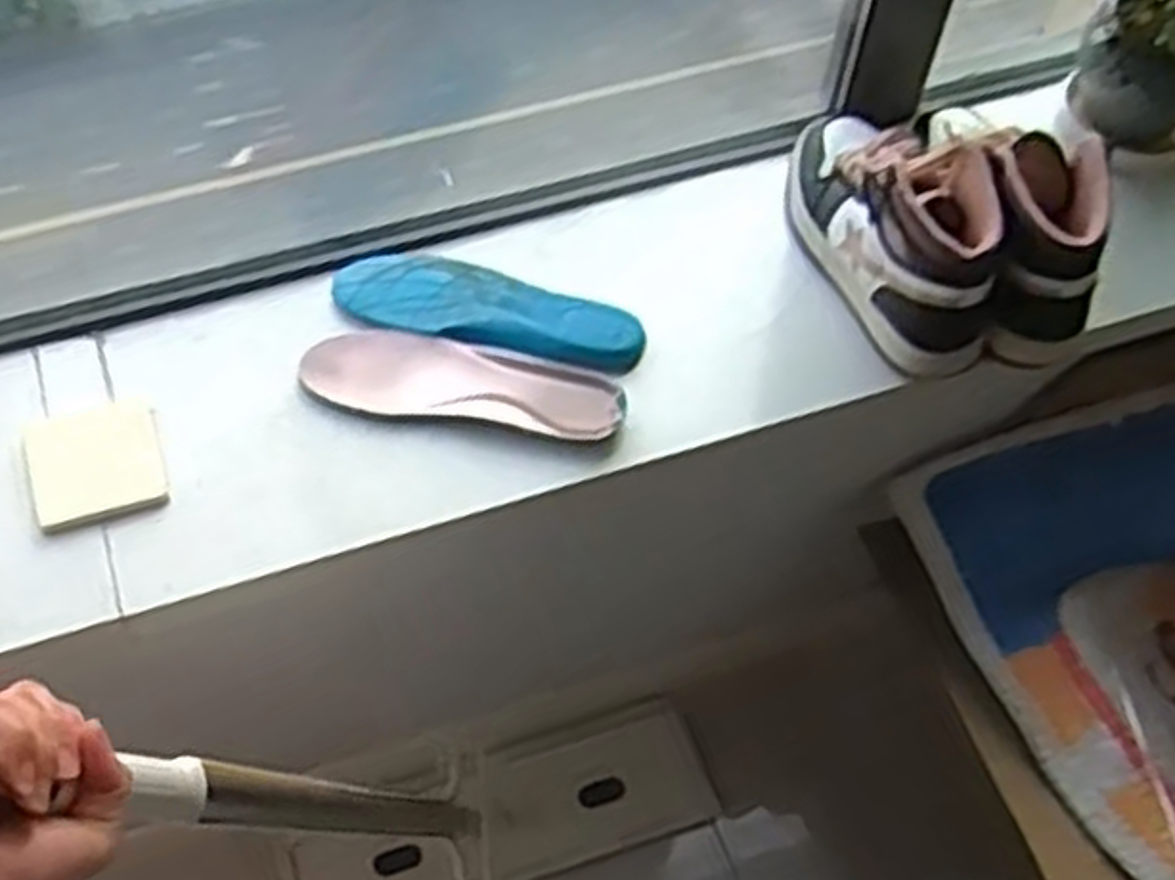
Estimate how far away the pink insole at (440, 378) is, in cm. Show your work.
Edge pixels: (299, 364), (626, 406)
Physical span ≈ 23.6 cm
Apparent span = √((626 − 299)² + (406 − 364)²) = 330 px
Focal length ≈ 1310 px
Depth = focal length × physical span / apparent span = 1310 × 23.6 / 330 = 93.7 cm
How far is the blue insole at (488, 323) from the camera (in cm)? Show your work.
Edge pixels: (333, 278), (646, 341)
Physical span ≈ 23.8 cm
Apparent span = √((646 − 333)² + (341 − 278)²) = 319 px
Depth = focal length × physical span / apparent span = 1310 × 23.8 / 319 = 97.7 cm
